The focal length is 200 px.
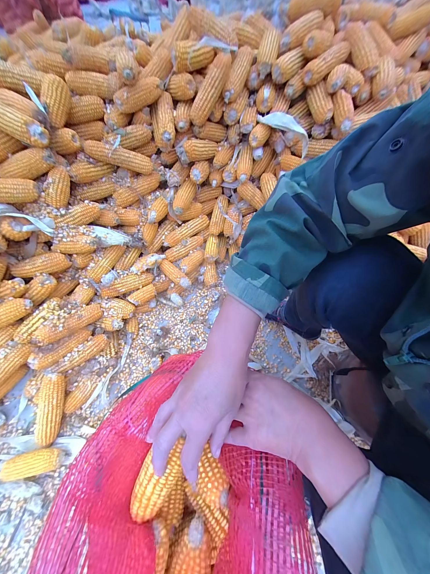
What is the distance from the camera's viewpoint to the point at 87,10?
583 mm

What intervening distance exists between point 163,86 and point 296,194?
481 millimetres

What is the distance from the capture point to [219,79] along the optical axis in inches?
17.35

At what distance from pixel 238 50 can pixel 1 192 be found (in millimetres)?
576

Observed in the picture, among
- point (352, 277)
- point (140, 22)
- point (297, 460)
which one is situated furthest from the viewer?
point (140, 22)

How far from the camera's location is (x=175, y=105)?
518 mm

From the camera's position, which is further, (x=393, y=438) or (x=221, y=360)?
(x=393, y=438)

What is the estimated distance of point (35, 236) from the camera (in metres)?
0.460

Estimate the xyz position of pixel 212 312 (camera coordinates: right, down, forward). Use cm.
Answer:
(-0.9, 8.8, 68.6)

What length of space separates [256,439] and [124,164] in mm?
652

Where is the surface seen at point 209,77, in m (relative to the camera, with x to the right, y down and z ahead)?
(-0.012, -0.459, 0.435)

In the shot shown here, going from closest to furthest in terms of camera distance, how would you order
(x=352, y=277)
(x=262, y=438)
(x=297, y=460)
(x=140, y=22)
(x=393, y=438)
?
(x=297, y=460) → (x=262, y=438) → (x=352, y=277) → (x=393, y=438) → (x=140, y=22)

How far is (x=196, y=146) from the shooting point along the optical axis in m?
0.548

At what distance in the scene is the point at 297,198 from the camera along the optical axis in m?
0.226

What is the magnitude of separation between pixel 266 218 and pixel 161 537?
0.387 m

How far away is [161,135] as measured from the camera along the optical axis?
506mm

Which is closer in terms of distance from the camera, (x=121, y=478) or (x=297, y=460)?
(x=297, y=460)

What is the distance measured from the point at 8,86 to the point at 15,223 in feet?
0.913

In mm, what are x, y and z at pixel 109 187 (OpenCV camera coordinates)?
(-301, -282, 566)

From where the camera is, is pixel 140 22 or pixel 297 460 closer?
pixel 297 460

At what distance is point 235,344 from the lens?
226 mm

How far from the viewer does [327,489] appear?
17.0 cm

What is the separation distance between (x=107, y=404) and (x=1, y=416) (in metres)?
0.239
